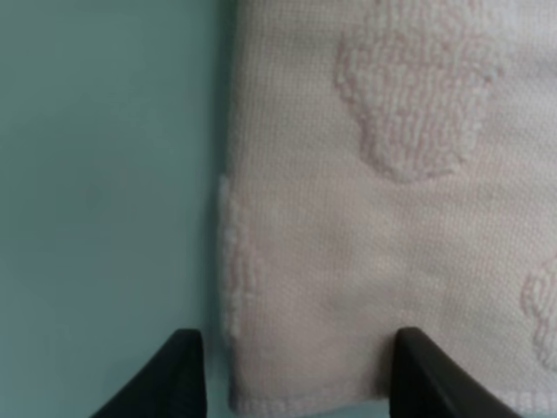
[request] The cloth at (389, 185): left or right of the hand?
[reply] right
